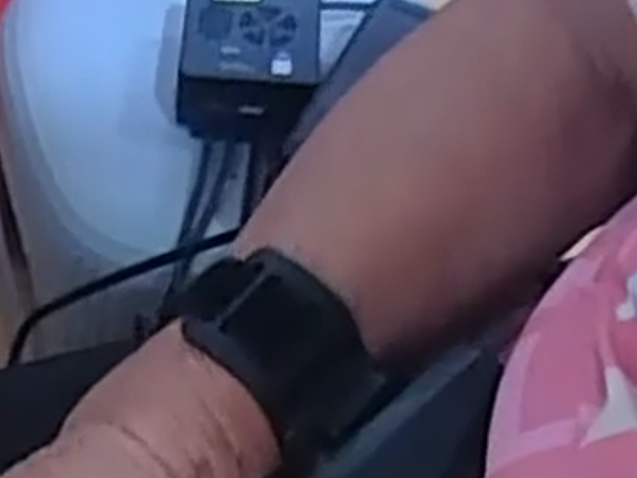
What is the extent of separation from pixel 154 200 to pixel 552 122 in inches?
13.08

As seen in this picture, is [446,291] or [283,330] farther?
[446,291]

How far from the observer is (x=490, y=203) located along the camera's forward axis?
0.37 metres

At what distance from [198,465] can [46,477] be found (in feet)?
0.12

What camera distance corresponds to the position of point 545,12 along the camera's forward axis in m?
0.37

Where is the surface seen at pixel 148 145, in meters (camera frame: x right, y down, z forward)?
(-0.094, -0.052, 0.690)

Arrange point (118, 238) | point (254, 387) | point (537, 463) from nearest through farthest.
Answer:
point (537, 463) → point (254, 387) → point (118, 238)

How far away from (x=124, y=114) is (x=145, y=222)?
0.08 metres

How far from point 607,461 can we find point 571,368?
0.120ft

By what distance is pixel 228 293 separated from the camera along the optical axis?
13.35 inches

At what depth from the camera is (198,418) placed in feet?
1.03

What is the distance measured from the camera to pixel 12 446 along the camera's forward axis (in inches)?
20.41

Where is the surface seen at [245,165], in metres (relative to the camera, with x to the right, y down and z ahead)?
(-0.040, -0.039, 0.680)

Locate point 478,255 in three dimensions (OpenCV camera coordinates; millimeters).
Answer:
(46, 5, 377)

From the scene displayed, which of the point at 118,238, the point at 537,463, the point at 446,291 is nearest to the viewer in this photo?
the point at 537,463

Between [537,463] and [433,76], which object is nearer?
[537,463]

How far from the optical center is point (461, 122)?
0.36 m

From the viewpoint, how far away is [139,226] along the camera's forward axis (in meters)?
0.65

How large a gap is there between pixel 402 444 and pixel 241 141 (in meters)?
0.38

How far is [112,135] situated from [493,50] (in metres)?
0.35

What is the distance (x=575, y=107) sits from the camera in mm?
373

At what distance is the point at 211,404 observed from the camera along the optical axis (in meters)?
0.32

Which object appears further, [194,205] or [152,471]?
[194,205]
